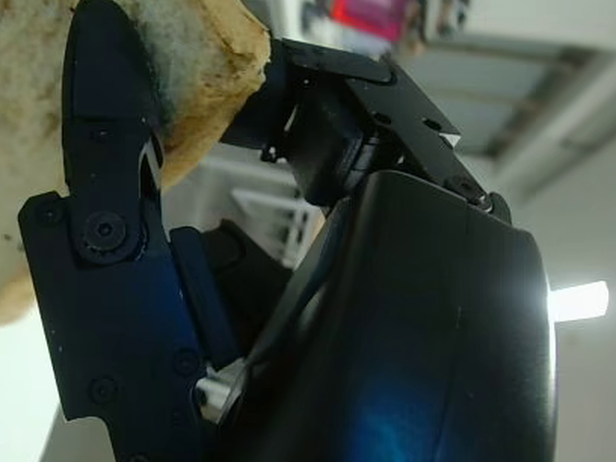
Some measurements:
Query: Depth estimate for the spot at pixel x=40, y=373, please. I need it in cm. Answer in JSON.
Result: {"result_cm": 47.8}
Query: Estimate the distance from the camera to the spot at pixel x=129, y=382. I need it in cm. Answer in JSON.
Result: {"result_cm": 6.8}
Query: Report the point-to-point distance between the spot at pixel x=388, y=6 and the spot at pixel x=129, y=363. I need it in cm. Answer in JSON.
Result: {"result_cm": 157.7}
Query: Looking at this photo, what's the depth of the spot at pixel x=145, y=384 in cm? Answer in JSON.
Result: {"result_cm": 6.8}
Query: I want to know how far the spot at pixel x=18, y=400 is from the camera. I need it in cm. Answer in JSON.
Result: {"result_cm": 44.7}
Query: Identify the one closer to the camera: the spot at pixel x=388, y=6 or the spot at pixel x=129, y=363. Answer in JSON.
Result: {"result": "spot at pixel x=129, y=363"}
